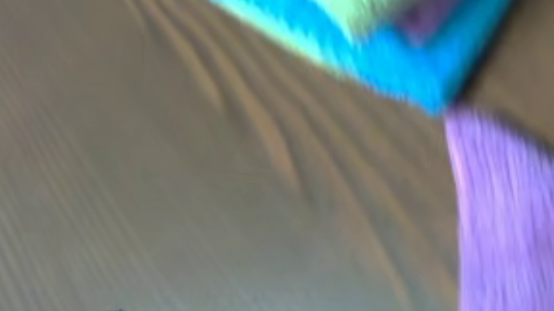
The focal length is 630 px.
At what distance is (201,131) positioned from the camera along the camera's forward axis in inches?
12.16

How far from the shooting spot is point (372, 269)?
0.818 feet

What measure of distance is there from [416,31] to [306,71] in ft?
0.24

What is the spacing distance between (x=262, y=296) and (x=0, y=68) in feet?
0.71

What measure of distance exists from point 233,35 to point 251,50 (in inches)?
0.59

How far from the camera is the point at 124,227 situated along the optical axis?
30.8 centimetres

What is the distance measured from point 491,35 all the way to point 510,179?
2.70 inches

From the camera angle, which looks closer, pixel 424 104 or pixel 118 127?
pixel 424 104

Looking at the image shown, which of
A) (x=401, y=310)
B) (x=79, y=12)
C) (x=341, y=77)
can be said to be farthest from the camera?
(x=79, y=12)

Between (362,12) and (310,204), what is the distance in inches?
3.78

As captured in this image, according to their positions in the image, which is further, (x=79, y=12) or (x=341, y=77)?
(x=79, y=12)

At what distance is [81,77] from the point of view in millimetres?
354

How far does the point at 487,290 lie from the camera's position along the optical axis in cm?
22.1

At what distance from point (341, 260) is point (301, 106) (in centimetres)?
7.5

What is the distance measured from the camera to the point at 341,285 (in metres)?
0.25

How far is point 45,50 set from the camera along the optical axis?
37.3 cm

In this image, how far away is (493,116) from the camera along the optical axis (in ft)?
0.81

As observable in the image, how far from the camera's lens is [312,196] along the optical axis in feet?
0.89

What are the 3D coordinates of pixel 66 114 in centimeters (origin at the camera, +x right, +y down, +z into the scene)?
(-10.7, -2.2, 35.0)

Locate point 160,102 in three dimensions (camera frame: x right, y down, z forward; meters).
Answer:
(-0.056, -0.027, 0.325)

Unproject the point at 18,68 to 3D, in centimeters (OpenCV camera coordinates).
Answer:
(-14.1, -4.9, 37.8)

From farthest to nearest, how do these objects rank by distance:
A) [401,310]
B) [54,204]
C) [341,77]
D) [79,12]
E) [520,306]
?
[79,12]
[54,204]
[341,77]
[401,310]
[520,306]
